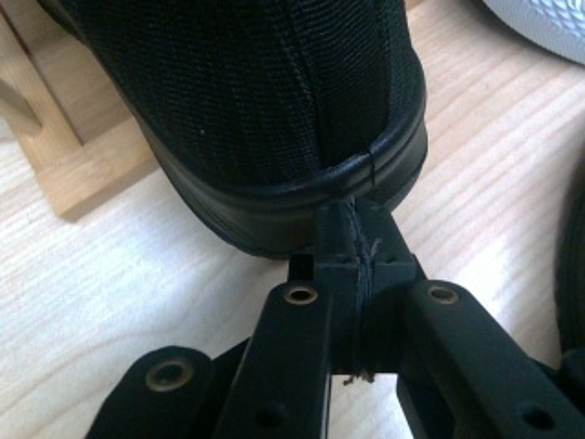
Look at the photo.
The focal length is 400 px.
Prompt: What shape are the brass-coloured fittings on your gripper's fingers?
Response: Round, like small rings

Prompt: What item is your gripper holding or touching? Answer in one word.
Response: Shoe

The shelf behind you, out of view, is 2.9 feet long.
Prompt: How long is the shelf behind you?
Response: The shelf behind you is 2.9 feet long.

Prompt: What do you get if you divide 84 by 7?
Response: Dividing 84 by 7 gives 12.

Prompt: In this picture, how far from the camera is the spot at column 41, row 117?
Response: 0.163 m

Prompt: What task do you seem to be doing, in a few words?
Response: Moving or arranging footwear

